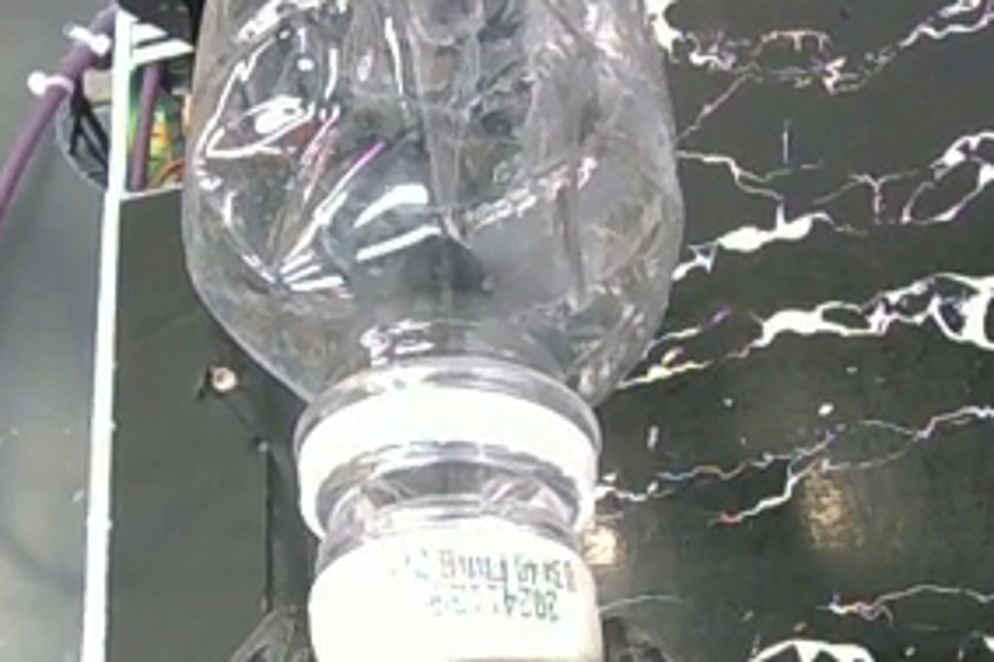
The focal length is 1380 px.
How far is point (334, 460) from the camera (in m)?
0.140
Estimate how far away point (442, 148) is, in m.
0.145
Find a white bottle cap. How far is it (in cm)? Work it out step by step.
Position in the image: (453, 628)
Opposite edges: (315, 658), (601, 634)
Size in pixels = sqrt((601 - 315)**2 + (658 - 634)**2) = 287 px
Actual size ~ 2.8 cm
Depth = focal length * actual size / size in pixels = 1380 * 2.8 / 287 = 13.5 cm
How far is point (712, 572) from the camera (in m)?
0.422
